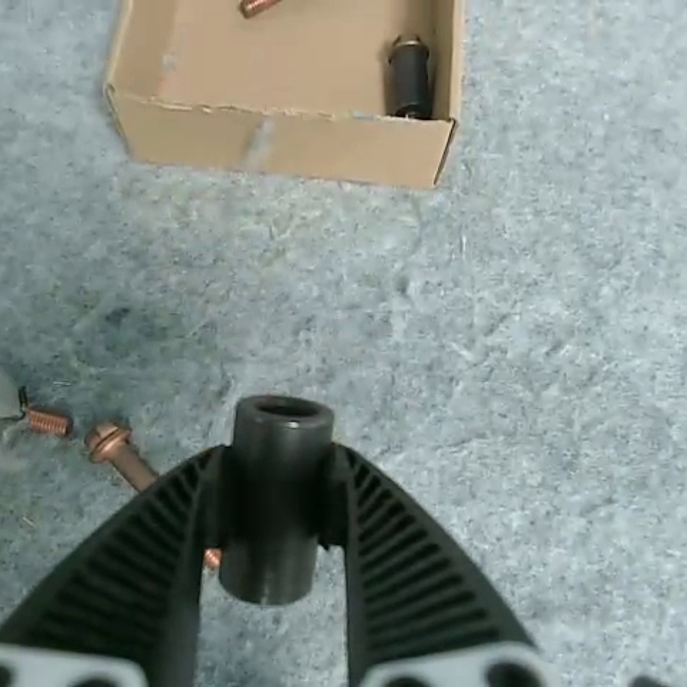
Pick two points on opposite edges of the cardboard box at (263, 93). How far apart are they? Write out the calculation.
Physical size ≈ 14.9 cm
Opposite edges: (106, 93), (460, 93)
Apparent size = 460 - 106 = 354 px
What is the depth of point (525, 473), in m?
0.268
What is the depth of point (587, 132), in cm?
32.6
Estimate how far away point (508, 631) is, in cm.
8.3
